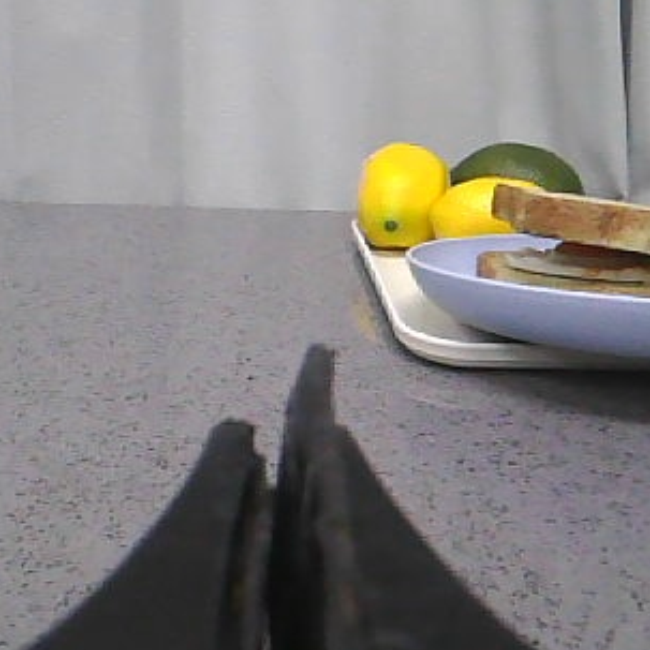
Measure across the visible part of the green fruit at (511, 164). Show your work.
Physical size ≈ 7.4 cm
Opposite edges: (461, 160), (576, 171)
Apparent size = √((576 - 461)² + (171 - 160)²) = 116 px
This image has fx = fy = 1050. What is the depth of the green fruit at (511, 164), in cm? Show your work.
Depth = focal length · physical size / apparent size = 1050 · 7.4 / 116 = 67.0 cm
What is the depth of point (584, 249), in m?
0.506
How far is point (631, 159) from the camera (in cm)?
81.0
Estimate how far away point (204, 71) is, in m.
0.776
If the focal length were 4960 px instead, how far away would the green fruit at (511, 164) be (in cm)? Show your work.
Depth = focal length · physical size / apparent size = 4960 · 7.4 / 116 = 316.4 cm
